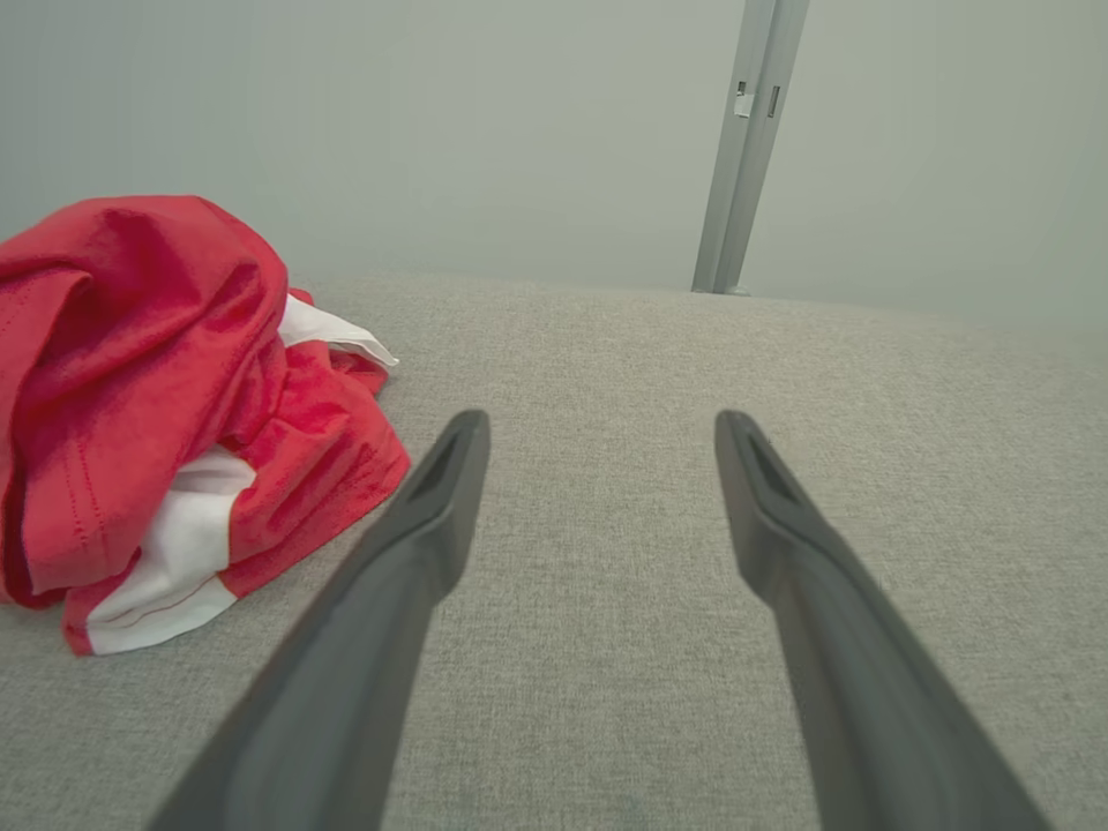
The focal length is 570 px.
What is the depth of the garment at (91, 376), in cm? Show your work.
Physical size ≈ 13.6 cm
Edge pixels: (2, 243), (239, 598)
Size in the image = sqrt((239 - 2)^2 + (598 - 243)^2) = 427 px
Depth = focal length * physical size / size in the image = 570 * 13.6 / 427 = 18.2 cm
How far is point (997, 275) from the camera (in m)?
0.804
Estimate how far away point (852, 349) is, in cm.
39.7
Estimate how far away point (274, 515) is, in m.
0.196
